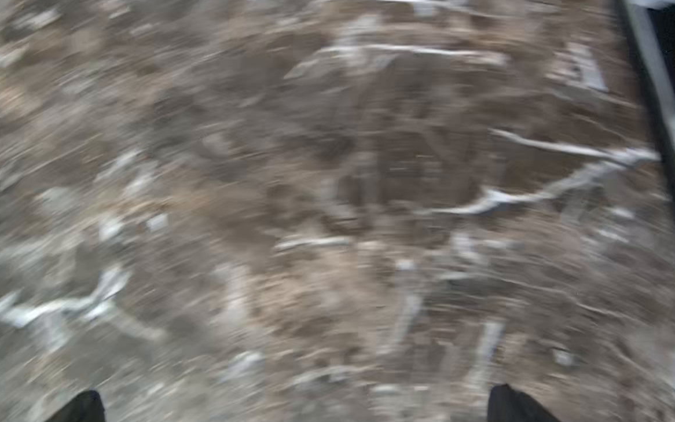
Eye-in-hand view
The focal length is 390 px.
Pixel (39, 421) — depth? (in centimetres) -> 22.2 cm or so.
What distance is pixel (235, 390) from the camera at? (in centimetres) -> Around 24.2 cm.
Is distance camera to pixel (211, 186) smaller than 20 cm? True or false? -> False.
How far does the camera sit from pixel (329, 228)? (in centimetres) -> Maybe 26.9 cm.
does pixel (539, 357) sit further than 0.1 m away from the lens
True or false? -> True.
